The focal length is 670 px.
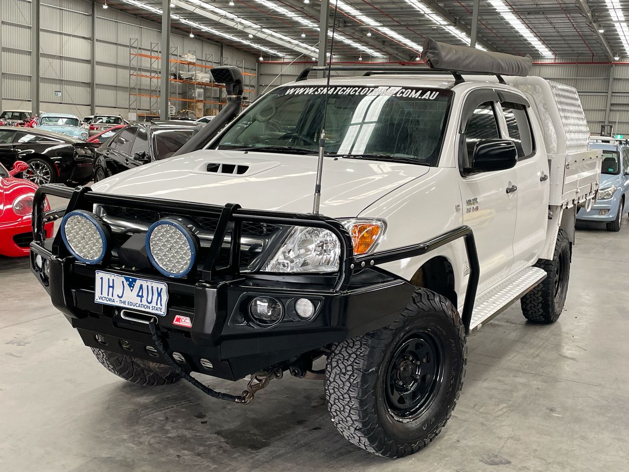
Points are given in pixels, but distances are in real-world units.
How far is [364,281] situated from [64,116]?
2440cm

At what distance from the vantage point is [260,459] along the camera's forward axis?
3.00 metres

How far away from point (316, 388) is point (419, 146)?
1.54m

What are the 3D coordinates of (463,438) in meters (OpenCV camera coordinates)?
(0.74, 1.00, 3.29)

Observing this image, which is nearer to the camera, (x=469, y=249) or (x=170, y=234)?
(x=170, y=234)

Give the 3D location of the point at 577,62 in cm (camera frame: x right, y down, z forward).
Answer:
(1481, -979, 3750)

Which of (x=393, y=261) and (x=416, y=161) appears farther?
(x=416, y=161)

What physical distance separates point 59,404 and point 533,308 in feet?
11.9

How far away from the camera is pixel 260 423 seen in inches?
134

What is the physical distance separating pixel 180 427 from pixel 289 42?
33714 mm

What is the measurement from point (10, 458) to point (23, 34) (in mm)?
33190

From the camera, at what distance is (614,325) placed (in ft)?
18.5

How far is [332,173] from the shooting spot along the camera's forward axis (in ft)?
10.4

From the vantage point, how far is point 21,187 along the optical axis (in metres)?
6.70

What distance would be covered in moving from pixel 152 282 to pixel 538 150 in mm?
3120

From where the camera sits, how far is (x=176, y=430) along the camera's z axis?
329cm

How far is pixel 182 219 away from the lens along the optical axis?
274cm

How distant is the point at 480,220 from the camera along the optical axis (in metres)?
3.57

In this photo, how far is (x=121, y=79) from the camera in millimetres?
36469

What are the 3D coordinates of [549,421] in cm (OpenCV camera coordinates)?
(125, 98, 353)

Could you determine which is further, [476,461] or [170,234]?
[476,461]
